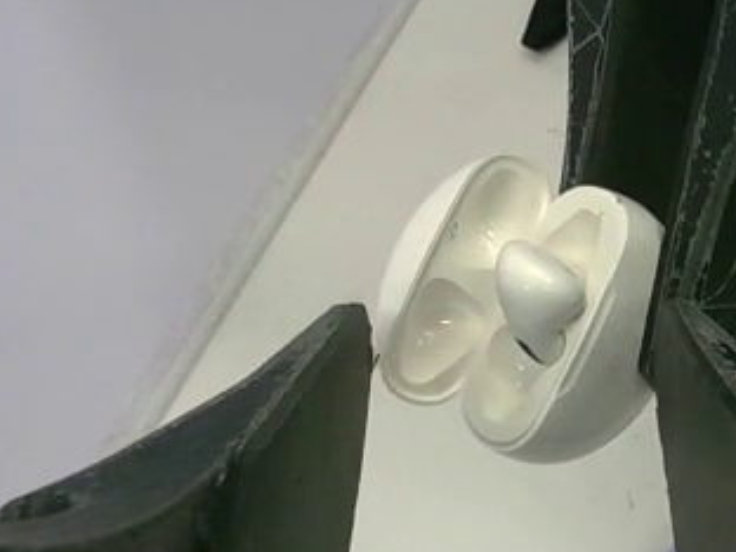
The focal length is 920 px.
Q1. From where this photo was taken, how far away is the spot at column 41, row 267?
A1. That's 0.666 m.

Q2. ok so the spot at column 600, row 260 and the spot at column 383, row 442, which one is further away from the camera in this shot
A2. I'd go with the spot at column 383, row 442.

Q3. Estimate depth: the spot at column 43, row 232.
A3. It's about 0.661 m away.

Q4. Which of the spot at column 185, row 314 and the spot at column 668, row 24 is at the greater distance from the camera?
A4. That's the spot at column 185, row 314.

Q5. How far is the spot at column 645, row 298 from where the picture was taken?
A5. Its depth is about 0.152 m.

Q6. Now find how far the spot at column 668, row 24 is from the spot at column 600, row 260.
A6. Approximately 0.050 m.

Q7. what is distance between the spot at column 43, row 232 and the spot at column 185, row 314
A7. About 0.128 m.

